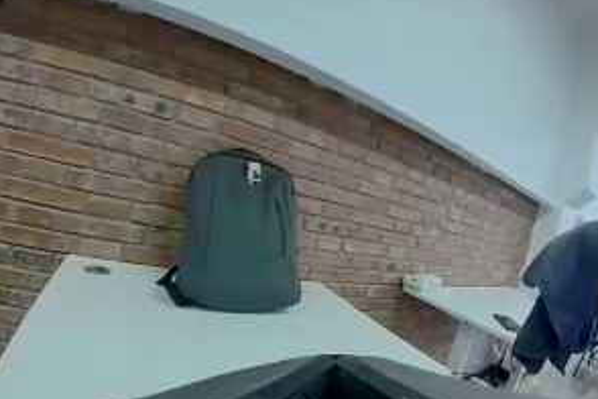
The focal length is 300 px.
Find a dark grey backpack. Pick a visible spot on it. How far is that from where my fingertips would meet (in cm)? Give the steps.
Where the fingertips would meet: at (346, 350), depth ≈ 11.0 cm
Dark grey backpack: at (241, 233), depth ≈ 67.2 cm
Ahead = object depth - fingertip depth = 67.2 - 11.0 = 56.2 cm
Right of the fingertips ≈ -19.9 cm
Down from the fingertips ≈ -0.1 cm
Total distance = √(ahead² + right² + down²) = √(56.2² + (-19.9)² + (-0.1)²) = 59.6 cm
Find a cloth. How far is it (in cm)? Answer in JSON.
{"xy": [572, 283], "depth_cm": 23.9}
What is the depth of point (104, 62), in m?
0.650
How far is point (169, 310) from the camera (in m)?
0.579
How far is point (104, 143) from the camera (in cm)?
68.6
